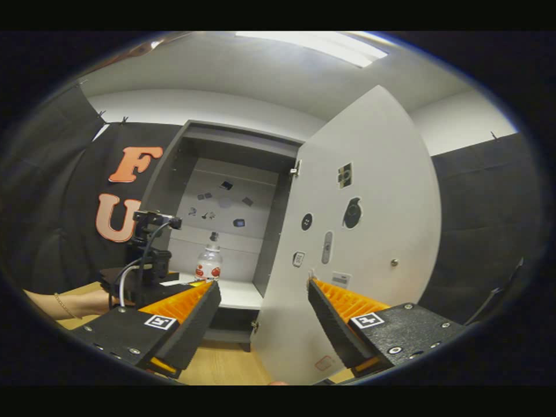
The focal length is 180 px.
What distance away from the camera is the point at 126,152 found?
0.71m

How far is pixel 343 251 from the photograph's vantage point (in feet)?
0.75

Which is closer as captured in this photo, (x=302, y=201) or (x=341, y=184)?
(x=341, y=184)

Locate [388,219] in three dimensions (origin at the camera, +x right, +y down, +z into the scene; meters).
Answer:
(0.129, 0.010, 0.170)

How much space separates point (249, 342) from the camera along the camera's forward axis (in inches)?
15.85

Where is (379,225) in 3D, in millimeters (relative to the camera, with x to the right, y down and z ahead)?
(123, 20, 182)

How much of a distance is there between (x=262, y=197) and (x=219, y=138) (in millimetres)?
372

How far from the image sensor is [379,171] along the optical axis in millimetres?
202

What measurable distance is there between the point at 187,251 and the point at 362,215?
0.68m

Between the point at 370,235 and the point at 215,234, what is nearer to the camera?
the point at 370,235

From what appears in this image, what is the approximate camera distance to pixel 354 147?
0.27 metres

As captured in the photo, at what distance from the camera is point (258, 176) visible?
79.6 centimetres

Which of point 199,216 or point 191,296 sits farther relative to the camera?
point 199,216

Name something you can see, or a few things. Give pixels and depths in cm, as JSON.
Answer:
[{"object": "bottle", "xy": [209, 267], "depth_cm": 42.8}, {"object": "door", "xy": [355, 242], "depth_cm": 21.3}]

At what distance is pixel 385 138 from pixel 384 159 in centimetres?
4.2

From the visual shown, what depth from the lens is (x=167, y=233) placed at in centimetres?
58.5

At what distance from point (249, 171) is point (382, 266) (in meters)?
0.73

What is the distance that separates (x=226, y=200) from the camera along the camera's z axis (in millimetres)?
733
